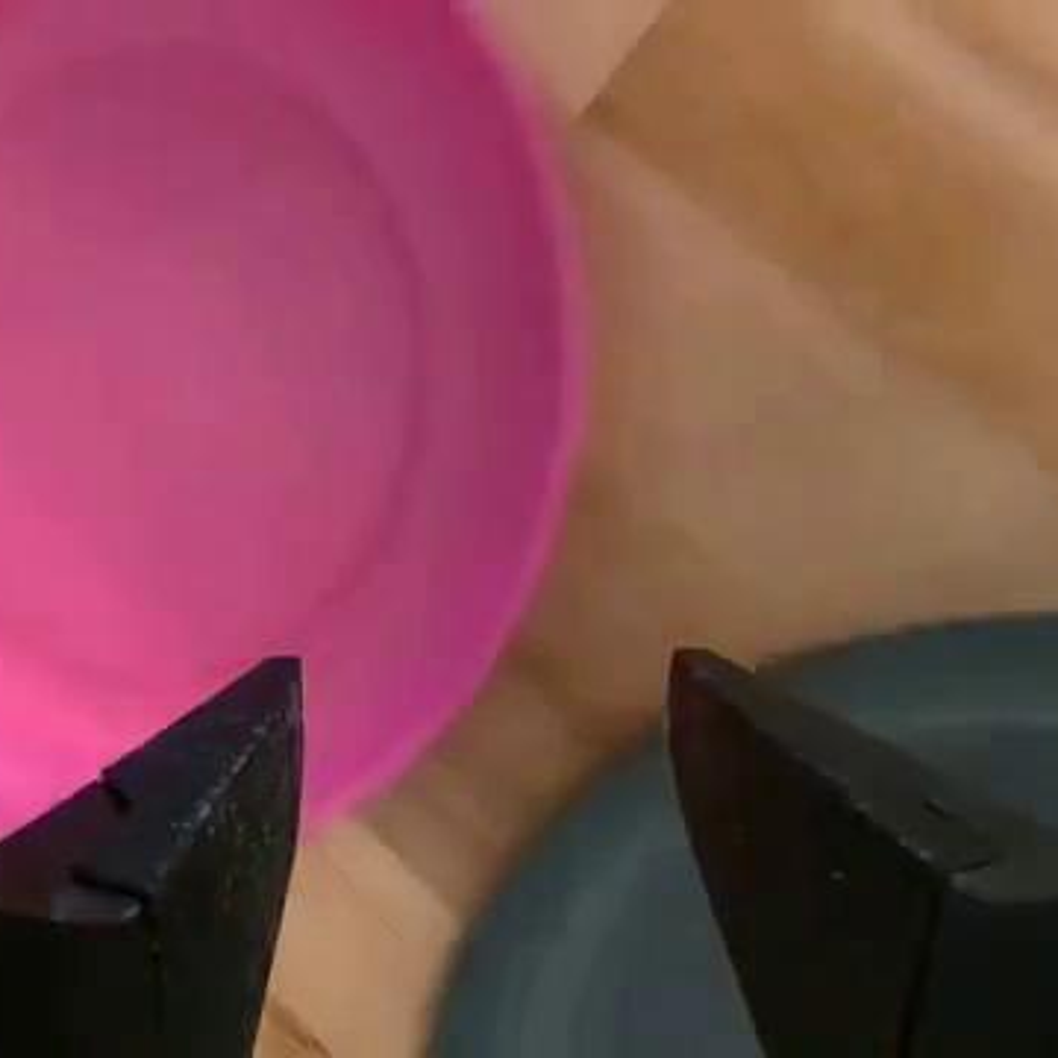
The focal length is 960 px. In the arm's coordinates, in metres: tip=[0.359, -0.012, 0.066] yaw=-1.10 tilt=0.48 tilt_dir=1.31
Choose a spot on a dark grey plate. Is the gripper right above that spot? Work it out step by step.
Dark grey plate: at (1027, 721)
Going straight down, the gripper lands at: (599, 613)
Gap right in the image ≈ 0.067 m
Gap up in the image ≈ -0.013 m
Image right, in the arm's axes = (cos(yaw), sin(yaw)) = (cos(-1.10), sin(-1.10)) = (0.454, -0.891)
Image up, in the arm's axes = (-sin(yaw), cos(yaw)) = (0.891, 0.454)
Move = gap right * image right + gap up * image up = 0.067 * (0.454, -0.891) + (-0.013) * (0.891, 0.454) = (0.019, -0.066) m
Target = tip + move = (0.359, -0.012) + (0.019, -0.066) = (0.378, -0.078) m
Length of the move = sqrt(0.019^2 + (-0.066)^2) = 0.069 m
Lined up (within 0.02 m)? 0.069 >= 0.02, so no
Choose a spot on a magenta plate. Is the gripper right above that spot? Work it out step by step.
Magenta plate: at (142, 383)
Going straight down, the gripper lands at: (599, 613)
Gap right in the image ≈ -0.097 m
Gap up in the image ≈ 0.045 m
Image right, in the arm's axes = (cos(yaw), sin(yaw)) = (cos(-1.10), sin(-1.10)) = (0.454, -0.891)
Image up, in the arm's axes = (-sin(yaw), cos(yaw)) = (0.891, 0.454)
Move = gap right * image right + gap up * image up = -0.097 * (0.454, -0.891) + 0.045 * (0.891, 0.454) = (-0.004, 0.107) m
Target = tip + move = (0.359, -0.012) + (-0.004, 0.107) = (0.355, 0.095) m
Length of the move = sqrt((-0.004)^2 + 0.107^2) = 0.107 m
Lined up (within 0.02 m)? 0.107 >= 0.02, so no
